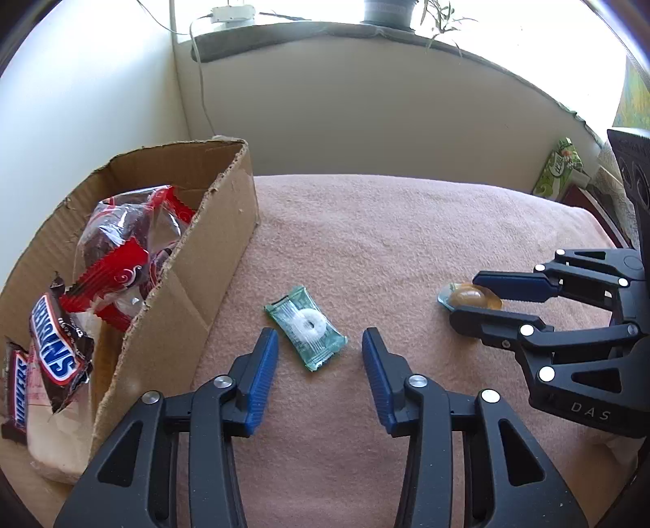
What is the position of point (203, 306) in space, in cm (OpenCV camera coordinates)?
(-5.7, 1.8, 11.2)

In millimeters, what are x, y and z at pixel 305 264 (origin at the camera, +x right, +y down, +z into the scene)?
(-9, -4, 160)

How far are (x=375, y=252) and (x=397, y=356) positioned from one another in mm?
88

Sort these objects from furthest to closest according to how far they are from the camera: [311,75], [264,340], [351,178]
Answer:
[311,75], [351,178], [264,340]

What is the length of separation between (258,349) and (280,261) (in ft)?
0.234

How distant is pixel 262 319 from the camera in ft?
0.442

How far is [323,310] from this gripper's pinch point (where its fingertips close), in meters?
0.016

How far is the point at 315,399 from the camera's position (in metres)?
0.109

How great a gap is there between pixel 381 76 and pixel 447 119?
8.50 inches

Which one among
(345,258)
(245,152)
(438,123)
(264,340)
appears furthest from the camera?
(438,123)

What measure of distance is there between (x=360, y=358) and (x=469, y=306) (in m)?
0.066

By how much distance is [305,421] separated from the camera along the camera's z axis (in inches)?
4.00

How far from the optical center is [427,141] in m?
0.568

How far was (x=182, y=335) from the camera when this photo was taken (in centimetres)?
9.3

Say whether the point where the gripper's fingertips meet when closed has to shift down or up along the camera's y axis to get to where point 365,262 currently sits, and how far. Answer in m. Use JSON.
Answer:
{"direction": "up", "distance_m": 0.039}

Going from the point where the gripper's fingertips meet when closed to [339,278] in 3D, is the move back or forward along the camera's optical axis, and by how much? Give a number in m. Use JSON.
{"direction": "forward", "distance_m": 0.023}

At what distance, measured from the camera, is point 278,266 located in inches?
6.23

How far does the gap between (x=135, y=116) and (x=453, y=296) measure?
0.547 metres

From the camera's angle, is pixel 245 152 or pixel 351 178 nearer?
pixel 245 152

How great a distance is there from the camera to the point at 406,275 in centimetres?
15.6

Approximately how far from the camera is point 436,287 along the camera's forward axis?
0.150m

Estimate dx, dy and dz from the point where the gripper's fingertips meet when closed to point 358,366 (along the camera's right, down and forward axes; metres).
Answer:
(0.020, 0.015, -0.011)

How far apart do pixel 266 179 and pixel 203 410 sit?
0.204 m

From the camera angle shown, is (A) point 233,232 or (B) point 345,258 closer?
(A) point 233,232

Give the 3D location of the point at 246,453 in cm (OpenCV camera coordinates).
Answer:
(-3.4, 8.5, 9.0)

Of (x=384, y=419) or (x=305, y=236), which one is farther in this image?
(x=305, y=236)

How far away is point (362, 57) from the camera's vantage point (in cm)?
40.5
